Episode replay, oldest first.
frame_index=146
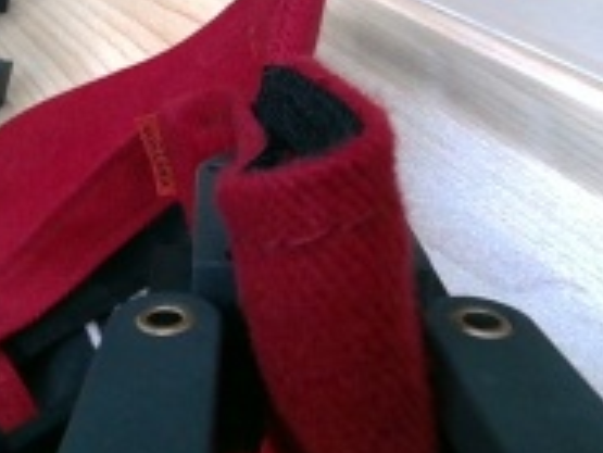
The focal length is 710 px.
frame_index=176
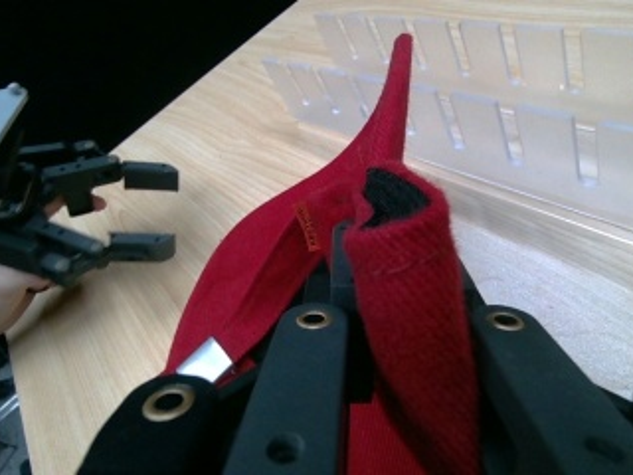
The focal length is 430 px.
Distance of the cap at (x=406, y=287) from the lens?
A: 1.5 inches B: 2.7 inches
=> B
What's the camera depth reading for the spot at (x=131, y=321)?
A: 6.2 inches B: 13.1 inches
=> B
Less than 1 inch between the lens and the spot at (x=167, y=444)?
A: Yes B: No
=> B
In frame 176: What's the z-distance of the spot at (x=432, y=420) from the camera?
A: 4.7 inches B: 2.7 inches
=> B
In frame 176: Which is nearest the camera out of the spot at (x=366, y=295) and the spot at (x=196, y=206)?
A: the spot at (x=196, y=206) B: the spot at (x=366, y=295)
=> B
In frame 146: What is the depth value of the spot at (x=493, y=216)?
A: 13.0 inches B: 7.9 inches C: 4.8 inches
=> B
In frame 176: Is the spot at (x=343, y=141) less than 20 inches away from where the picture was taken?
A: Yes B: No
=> A
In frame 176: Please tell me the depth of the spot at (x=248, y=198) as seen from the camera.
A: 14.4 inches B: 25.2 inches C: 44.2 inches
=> A
